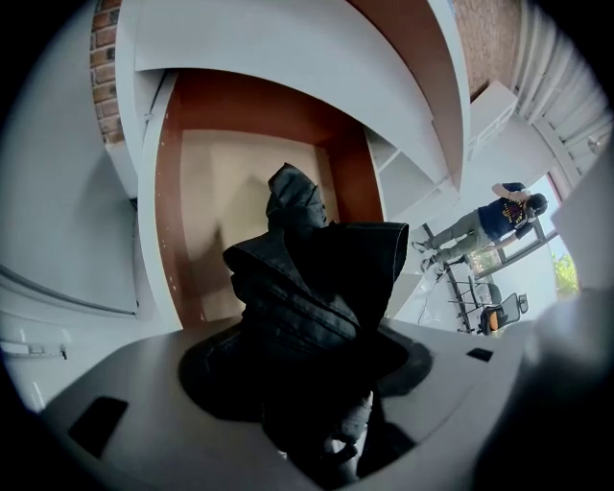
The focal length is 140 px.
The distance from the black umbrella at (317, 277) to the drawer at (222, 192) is 7 inches.
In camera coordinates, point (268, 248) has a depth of 3 inches.
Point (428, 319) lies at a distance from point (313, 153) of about 71 inches.
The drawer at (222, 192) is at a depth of 7 inches.
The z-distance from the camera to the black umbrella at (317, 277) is 3 inches.
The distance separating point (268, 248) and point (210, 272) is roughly 5 inches.
